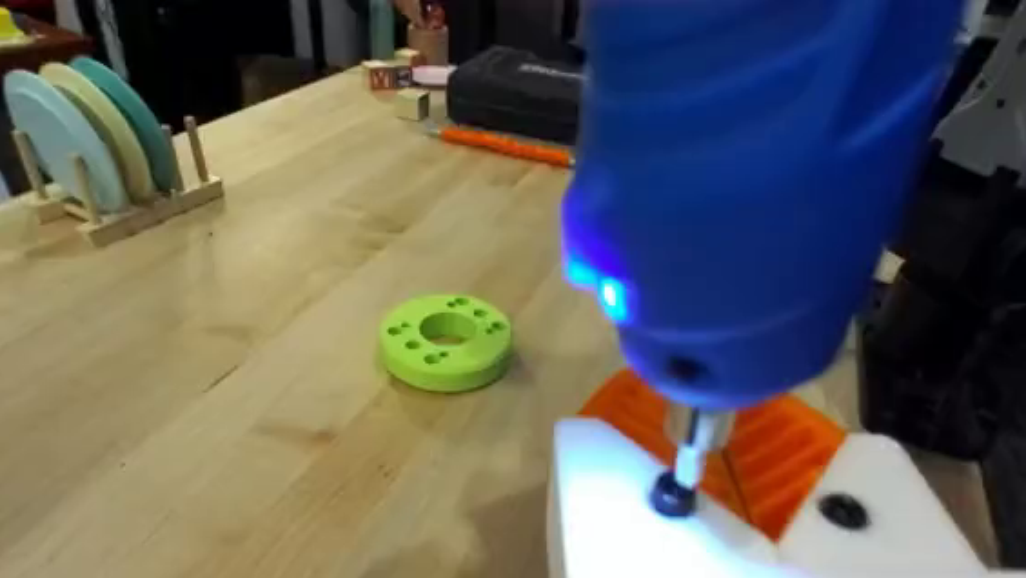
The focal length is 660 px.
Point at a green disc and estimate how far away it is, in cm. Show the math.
Location: (445, 333)
Endpoints: (380, 343), (511, 343)
Apparent size = 511 - 380 = 131 px
True size ≈ 8.4 cm
Distance from the camera = focal length × true size / apparent size = 660 × 8.4 / 131 = 42.3 cm
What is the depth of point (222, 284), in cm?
49.4
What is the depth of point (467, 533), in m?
0.335
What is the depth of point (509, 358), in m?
0.448
